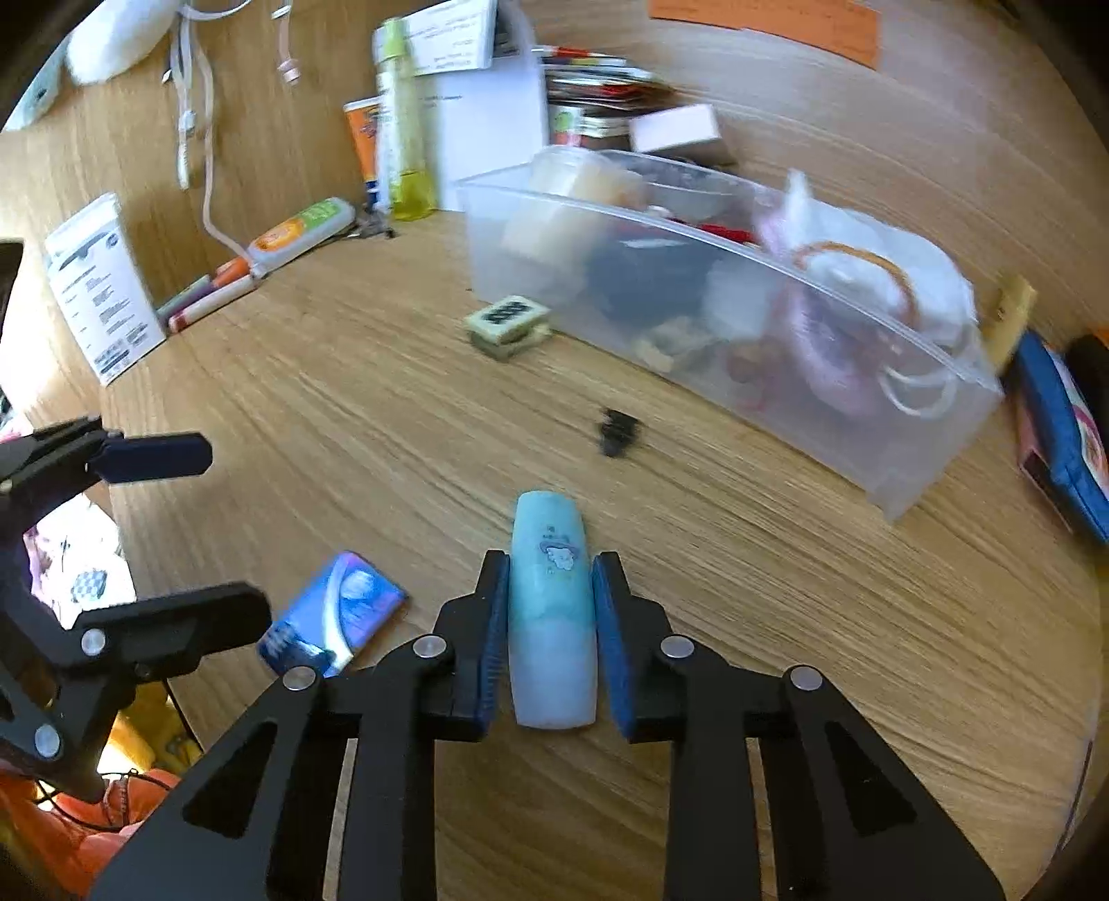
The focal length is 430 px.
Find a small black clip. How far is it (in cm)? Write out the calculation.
Position in the image: (616, 432)
Edges: (610, 457), (624, 413)
Span in pixels = sqrt((624 - 610)^2 + (457 - 413)^2) = 46 px
Real span: about 1.9 cm
Distance from the camera = focal length * real span / span in pixels = 430 * 1.9 / 46 = 17.8 cm
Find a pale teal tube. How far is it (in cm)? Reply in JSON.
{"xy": [552, 610], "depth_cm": 10.6}
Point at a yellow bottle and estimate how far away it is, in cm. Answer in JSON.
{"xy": [402, 132], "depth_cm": 28.8}
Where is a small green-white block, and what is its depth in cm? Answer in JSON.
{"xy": [509, 321], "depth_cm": 19.6}
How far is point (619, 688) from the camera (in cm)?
7.4
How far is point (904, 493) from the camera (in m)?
0.130
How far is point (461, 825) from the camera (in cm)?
8.1
